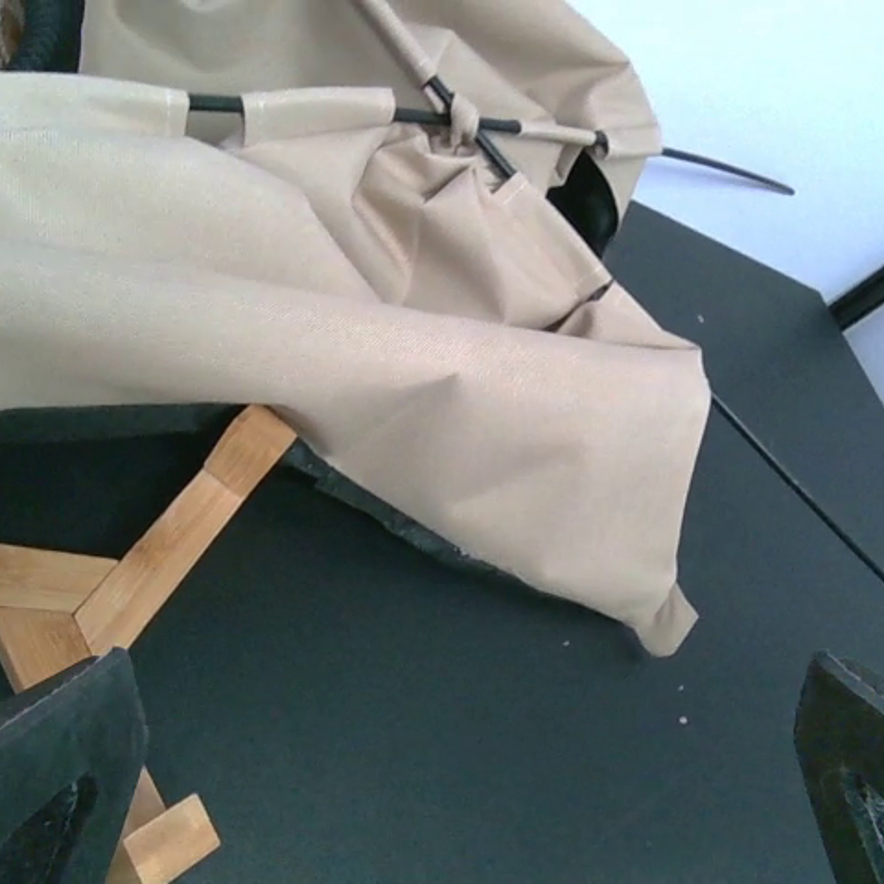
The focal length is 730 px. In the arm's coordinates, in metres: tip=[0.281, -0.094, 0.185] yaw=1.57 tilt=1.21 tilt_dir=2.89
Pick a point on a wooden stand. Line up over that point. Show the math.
Wooden stand: pixel (54, 608)
Going straight down, the gripper lands at: (175, 852)
Error right in the image ≈ -0.047 m
Error up in the image ≈ 0.066 m
Image right, in the arm's axes = (cos(yaw), sin(yaw)) = (cos(1.57), sin(1.57)) = (0.001, 1.000)
Image up, in the arm's axes = (-sin(yaw), cos(yaw)) = (-1.000, 0.001)
Move = error right · image right + error up · image up = -0.047 · (0.001, 1.000) + 0.066 · (-1.000, 0.001) = (-0.066, -0.047) m
Goal = tip + move = (0.281, -0.094) + (-0.066, -0.047) = (0.215, -0.141) m
Length of the move = √((-0.066)² + (-0.047)²) = 0.081 m
Lined up before the move (within 0.02 m)? 0.081 ≥ 0.02, so no
